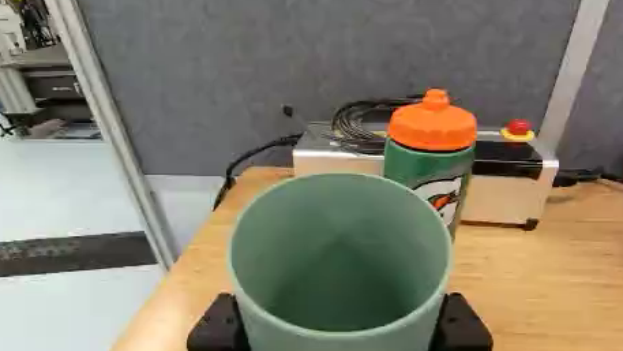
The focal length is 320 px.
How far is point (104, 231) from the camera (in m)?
1.624
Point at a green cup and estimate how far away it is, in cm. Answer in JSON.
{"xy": [340, 257], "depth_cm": 16.4}
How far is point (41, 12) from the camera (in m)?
5.018
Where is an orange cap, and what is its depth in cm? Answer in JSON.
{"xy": [434, 124], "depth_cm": 23.9}
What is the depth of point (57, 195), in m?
1.915
